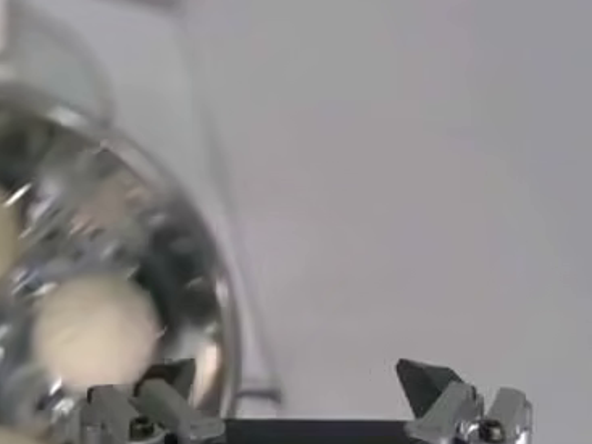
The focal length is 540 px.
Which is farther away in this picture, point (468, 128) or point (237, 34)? Point (237, 34).
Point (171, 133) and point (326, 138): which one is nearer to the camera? Point (171, 133).
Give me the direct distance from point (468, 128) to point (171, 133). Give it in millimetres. 233 mm.
